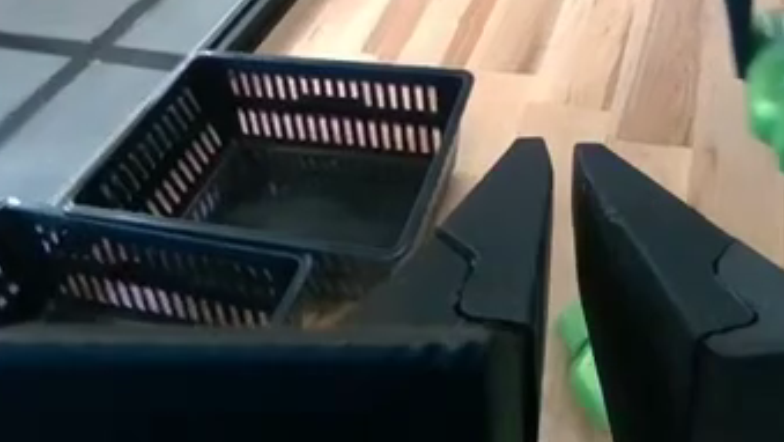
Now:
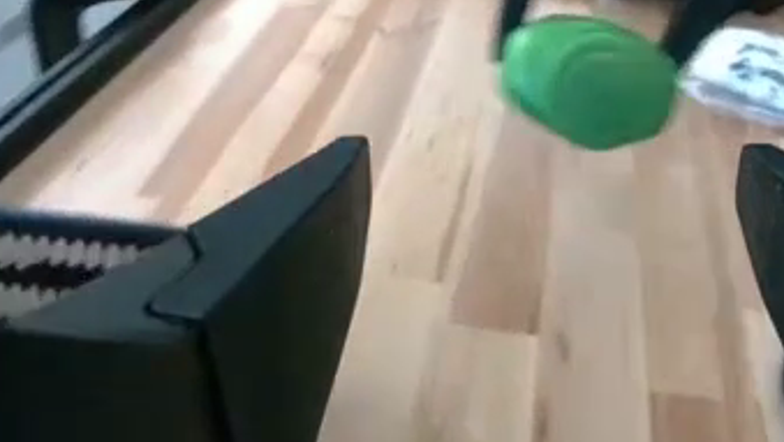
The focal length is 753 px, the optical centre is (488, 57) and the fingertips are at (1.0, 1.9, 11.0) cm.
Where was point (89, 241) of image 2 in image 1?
[335, 80]
